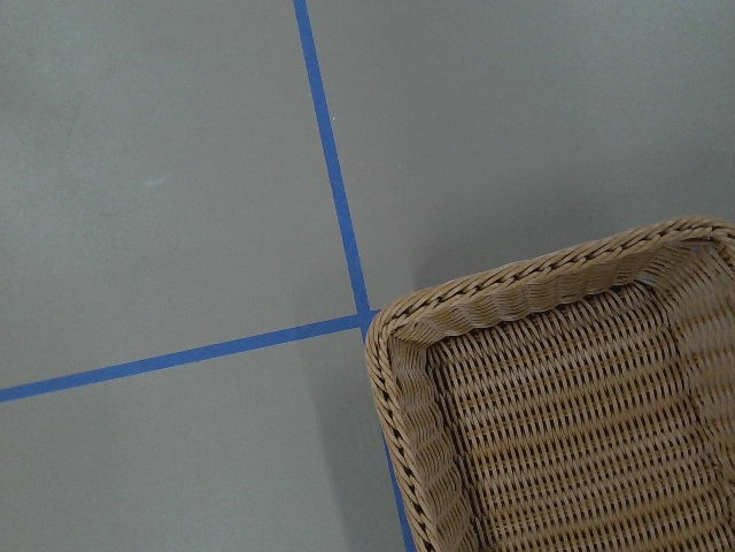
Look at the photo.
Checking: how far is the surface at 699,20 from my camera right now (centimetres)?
Looks like 40.5 centimetres.
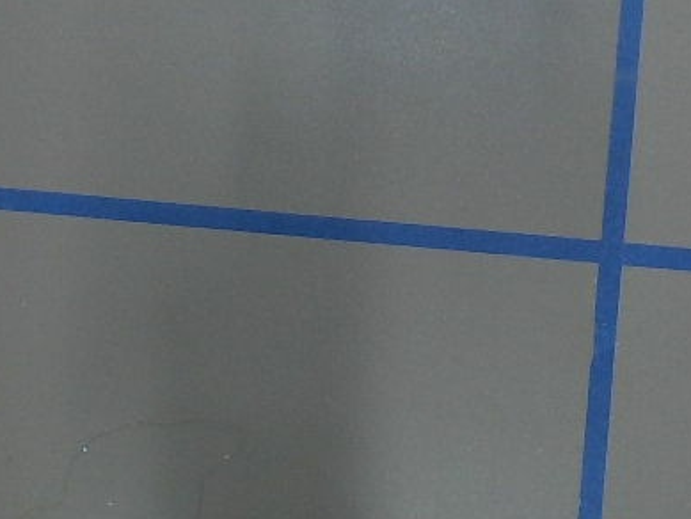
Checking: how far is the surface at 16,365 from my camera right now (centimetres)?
Looks like 37.3 centimetres.
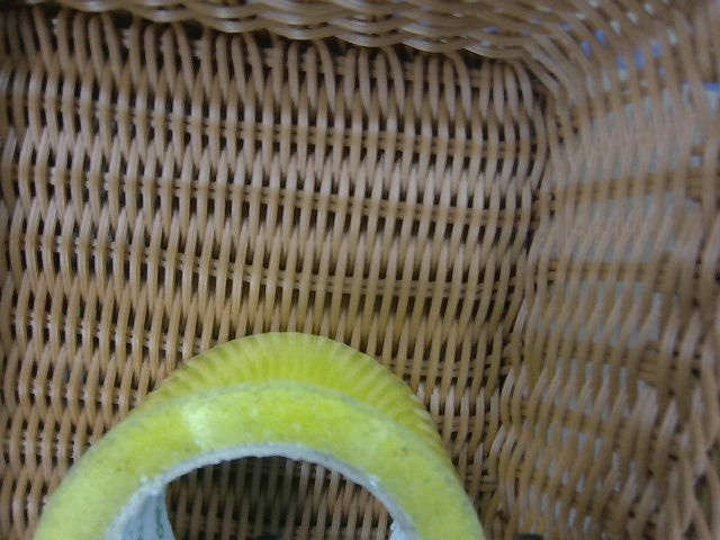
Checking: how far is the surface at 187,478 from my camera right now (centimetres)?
Looks like 17.1 centimetres.
